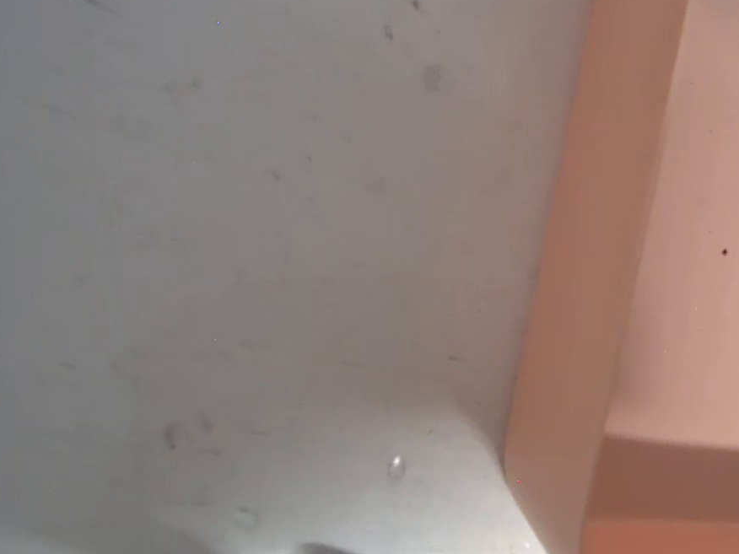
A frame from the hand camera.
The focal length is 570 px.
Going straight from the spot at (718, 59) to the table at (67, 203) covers 13.0 cm.
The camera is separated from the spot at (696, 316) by 12.4 cm.
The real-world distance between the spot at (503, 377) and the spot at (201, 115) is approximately 6.9 cm.
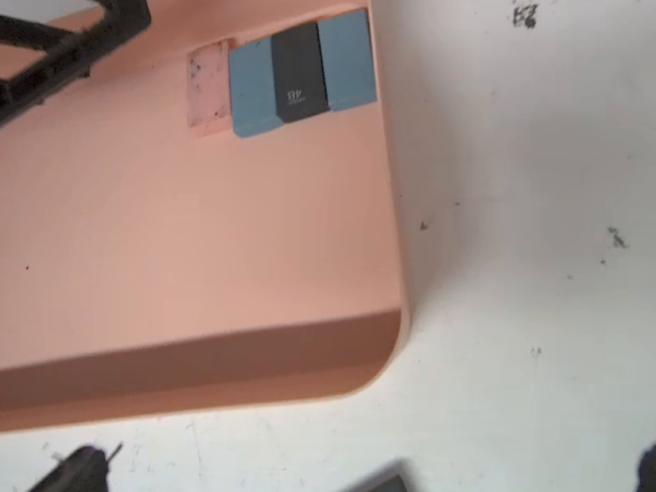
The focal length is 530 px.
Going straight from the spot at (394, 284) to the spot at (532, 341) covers 5.9 cm.
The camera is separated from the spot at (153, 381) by 26.6 cm.
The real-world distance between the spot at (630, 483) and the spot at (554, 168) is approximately 11.1 cm.
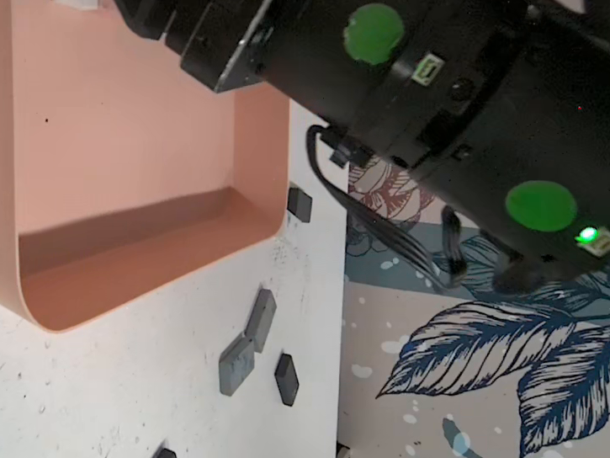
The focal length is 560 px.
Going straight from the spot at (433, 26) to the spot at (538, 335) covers 66.8 cm.
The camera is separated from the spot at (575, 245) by 17.5 cm.
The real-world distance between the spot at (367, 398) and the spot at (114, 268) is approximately 63.7 cm.
